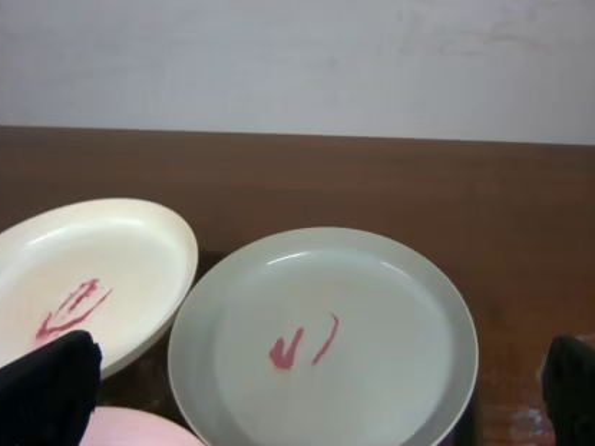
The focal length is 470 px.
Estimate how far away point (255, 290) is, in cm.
34.4
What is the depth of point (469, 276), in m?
0.377
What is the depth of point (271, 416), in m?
0.265
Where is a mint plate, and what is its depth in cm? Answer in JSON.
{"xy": [323, 340], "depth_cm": 30.8}
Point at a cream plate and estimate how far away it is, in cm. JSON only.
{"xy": [58, 304], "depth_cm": 34.4}
